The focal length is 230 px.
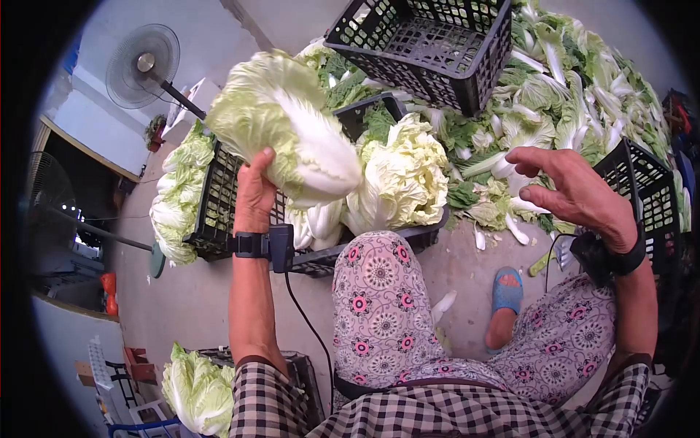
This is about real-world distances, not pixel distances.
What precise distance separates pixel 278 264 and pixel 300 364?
48.7 centimetres

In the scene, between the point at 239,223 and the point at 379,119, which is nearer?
the point at 239,223

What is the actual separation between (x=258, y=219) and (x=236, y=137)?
12.3cm

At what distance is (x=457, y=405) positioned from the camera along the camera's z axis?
19.2 centimetres

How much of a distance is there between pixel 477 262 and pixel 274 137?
22.64 inches

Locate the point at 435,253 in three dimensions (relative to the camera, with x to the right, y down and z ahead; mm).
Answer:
(189, 86, 611)

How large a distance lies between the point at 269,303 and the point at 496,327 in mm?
493

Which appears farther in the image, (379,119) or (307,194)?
(379,119)

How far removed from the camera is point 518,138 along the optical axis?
1.563 feet

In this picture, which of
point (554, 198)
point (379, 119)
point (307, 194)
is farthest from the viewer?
point (379, 119)

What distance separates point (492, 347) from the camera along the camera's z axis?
439 millimetres

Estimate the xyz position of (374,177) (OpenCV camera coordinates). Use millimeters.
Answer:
(9, -74, 353)

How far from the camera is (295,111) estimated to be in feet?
0.981

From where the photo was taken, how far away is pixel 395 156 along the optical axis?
330mm

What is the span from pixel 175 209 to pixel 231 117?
55.8 centimetres

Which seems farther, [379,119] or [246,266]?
[379,119]

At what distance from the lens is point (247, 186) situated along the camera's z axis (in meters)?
0.276

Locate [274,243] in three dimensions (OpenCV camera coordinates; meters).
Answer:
(-0.130, 0.028, 0.292)

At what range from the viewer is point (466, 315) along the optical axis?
1.785 feet

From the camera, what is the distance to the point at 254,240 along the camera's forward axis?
0.923 ft

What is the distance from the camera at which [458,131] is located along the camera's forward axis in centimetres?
55.7

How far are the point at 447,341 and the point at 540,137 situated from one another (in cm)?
64.5

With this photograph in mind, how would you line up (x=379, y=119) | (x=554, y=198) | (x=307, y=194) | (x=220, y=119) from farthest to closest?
1. (x=379, y=119)
2. (x=307, y=194)
3. (x=220, y=119)
4. (x=554, y=198)
